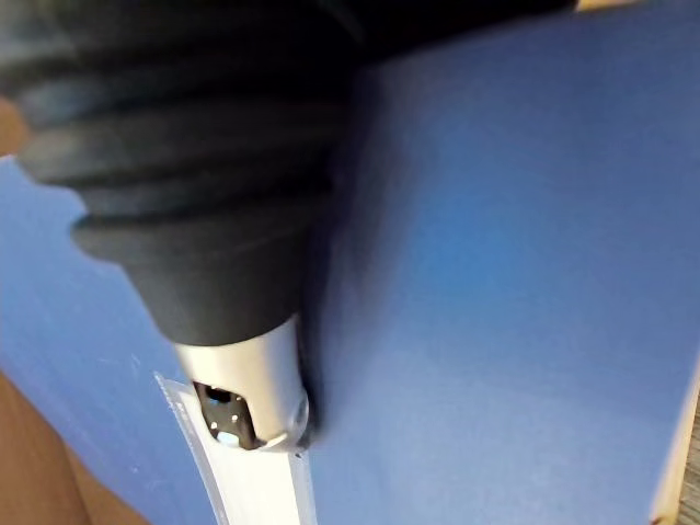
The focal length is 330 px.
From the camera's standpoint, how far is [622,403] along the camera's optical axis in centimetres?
6.6

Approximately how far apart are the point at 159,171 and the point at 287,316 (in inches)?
1.73

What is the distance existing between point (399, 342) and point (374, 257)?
24 millimetres

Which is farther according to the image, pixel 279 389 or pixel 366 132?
pixel 279 389

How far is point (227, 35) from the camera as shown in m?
0.049

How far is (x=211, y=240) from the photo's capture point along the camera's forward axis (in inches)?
2.38

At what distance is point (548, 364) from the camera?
6.7 cm

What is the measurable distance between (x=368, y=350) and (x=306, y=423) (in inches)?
1.52

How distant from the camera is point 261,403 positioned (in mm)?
91

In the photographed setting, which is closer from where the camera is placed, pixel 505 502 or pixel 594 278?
pixel 594 278

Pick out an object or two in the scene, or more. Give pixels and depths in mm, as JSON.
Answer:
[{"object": "blue cover", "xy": [504, 275], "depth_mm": 65}]

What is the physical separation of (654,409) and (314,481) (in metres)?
0.102

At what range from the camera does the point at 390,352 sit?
0.084 metres

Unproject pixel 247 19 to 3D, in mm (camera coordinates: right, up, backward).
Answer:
(-15, 36, -50)

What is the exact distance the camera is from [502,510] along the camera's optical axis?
86 millimetres

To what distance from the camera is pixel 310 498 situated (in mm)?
120

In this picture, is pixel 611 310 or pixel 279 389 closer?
pixel 611 310

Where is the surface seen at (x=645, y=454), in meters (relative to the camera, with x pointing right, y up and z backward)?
(0.065, -0.042, -0.071)
